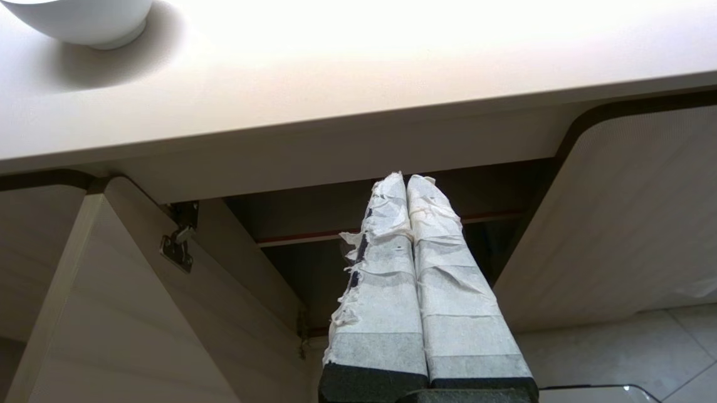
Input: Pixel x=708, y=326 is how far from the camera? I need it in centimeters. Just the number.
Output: 101.6
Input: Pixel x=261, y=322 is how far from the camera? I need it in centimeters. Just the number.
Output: 68.7
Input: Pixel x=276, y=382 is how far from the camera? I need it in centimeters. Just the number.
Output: 74.9
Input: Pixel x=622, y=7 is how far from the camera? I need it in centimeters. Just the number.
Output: 34.5
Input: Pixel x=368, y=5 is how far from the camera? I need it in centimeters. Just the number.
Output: 37.0
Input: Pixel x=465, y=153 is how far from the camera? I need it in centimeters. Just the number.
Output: 37.4
